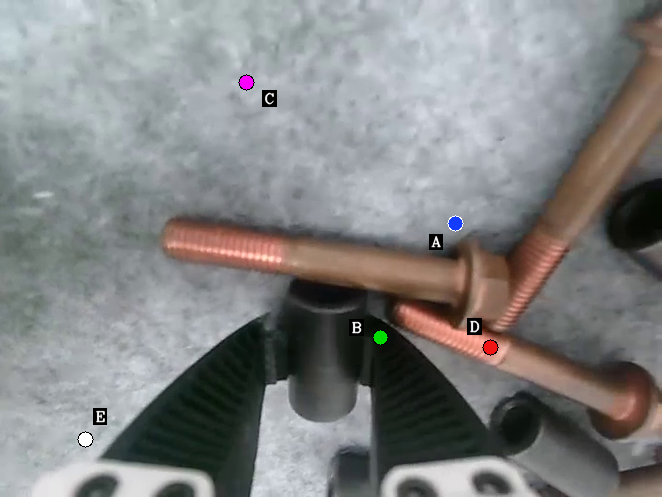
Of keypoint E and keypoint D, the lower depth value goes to keypoint D.
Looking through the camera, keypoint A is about 10.6 centimeters away.
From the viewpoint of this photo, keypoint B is 11.5 centimeters away.
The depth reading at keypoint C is 9.3 centimeters.
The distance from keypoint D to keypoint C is 8.4 centimeters.
